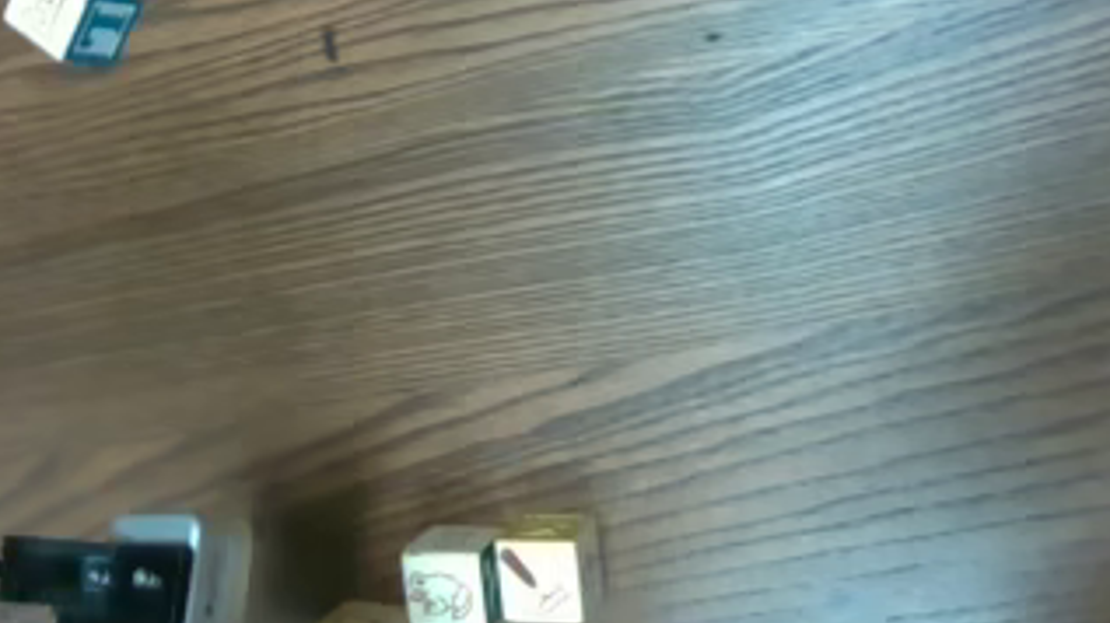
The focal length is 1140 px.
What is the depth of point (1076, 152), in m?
0.347
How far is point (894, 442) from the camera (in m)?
0.381
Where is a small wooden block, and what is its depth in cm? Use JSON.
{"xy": [449, 554], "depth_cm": 40.6}
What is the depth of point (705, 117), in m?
0.380
